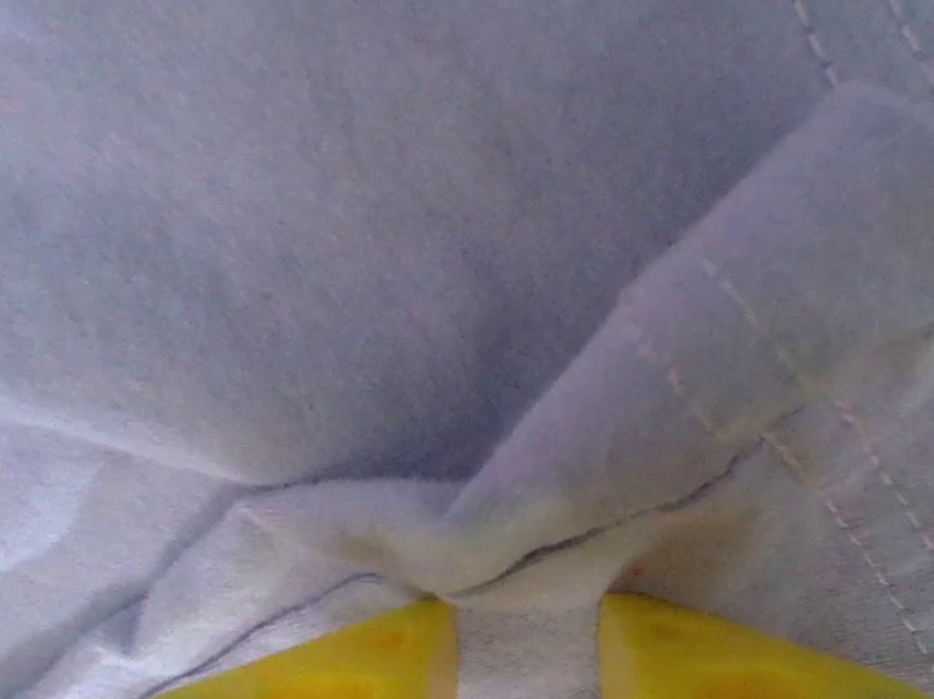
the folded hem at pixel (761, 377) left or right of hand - right
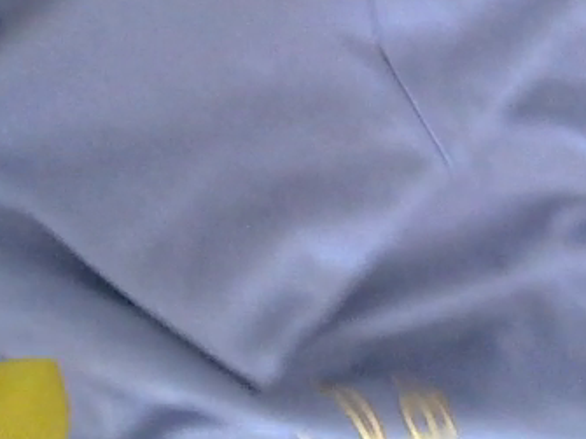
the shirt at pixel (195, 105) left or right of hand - left
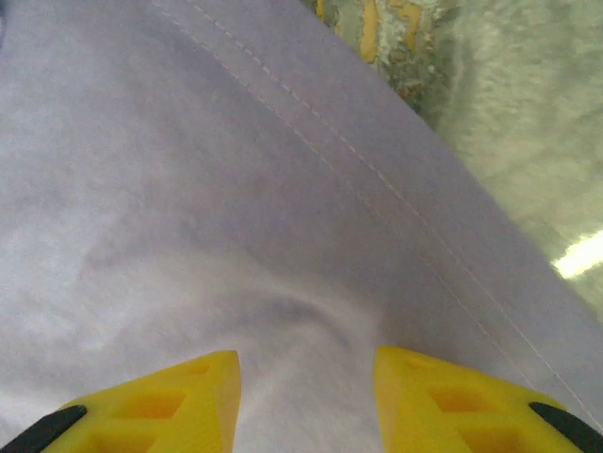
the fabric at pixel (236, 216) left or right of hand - left
